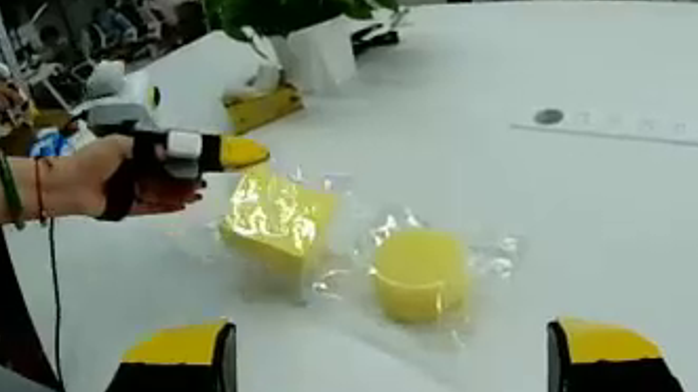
Is the large pale yellow silicone block at (277, 222) small enough across to fit a 0.05 m opening? Reply YES or NO.
Answer:
NO.
Compare the depth of the small round yellow block at (418, 264) and the large pale yellow silicone block at (277, 222); which is closer to the camera?
Answer:
The small round yellow block.
